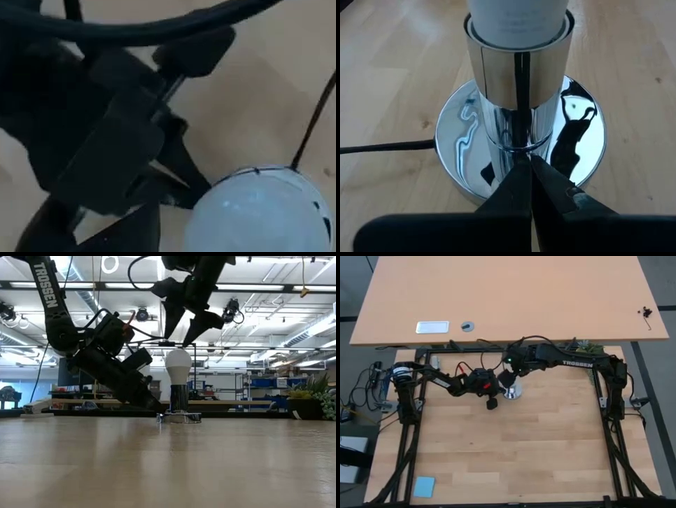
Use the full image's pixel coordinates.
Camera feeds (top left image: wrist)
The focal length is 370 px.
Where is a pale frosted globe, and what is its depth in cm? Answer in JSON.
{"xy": [259, 243], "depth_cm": 14.1}
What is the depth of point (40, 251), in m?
0.216
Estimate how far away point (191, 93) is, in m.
0.307
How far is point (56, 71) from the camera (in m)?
0.179
